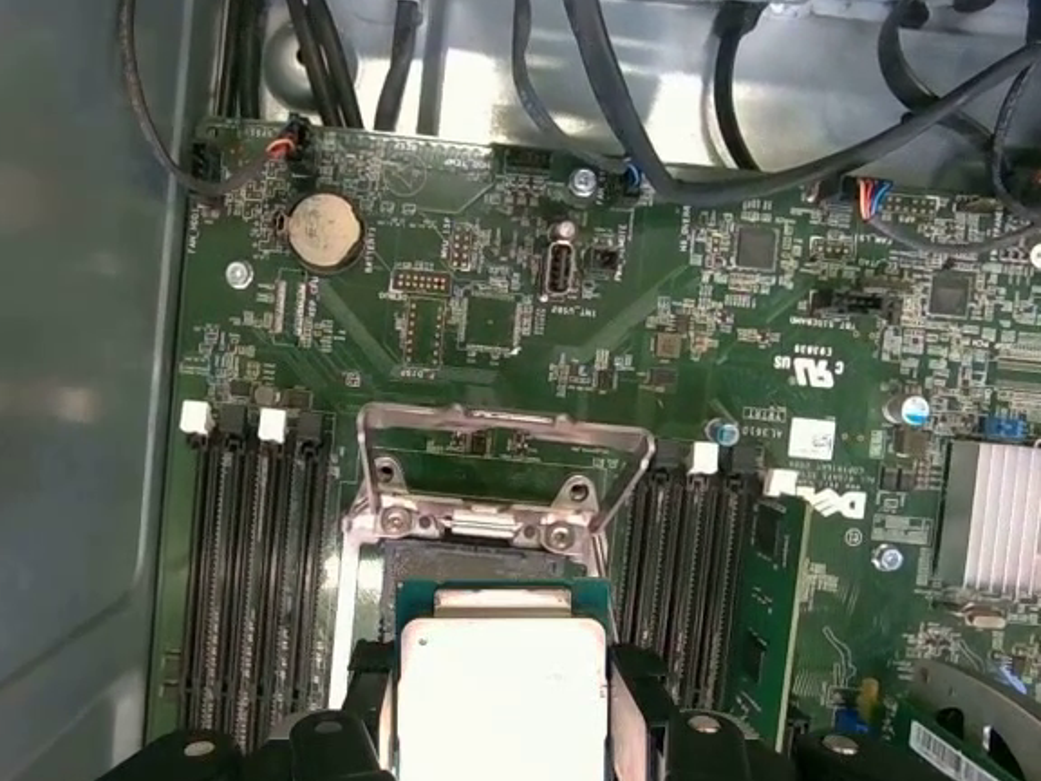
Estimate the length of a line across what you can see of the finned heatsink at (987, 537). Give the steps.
True size: about 4.3 cm
Endpoints: (987, 442), (987, 593)
Size in the image = 593 - 442 = 151 px
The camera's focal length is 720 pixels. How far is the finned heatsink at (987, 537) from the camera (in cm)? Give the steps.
Distance = focal length * true size / size in the image = 720 * 4.3 / 151 = 20.5 cm
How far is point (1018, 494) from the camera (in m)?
0.20
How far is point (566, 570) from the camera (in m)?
0.21
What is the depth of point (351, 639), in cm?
20.7
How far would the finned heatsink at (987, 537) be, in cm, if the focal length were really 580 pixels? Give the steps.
Distance = focal length * true size / size in the image = 580 * 4.3 / 151 = 16.5 cm
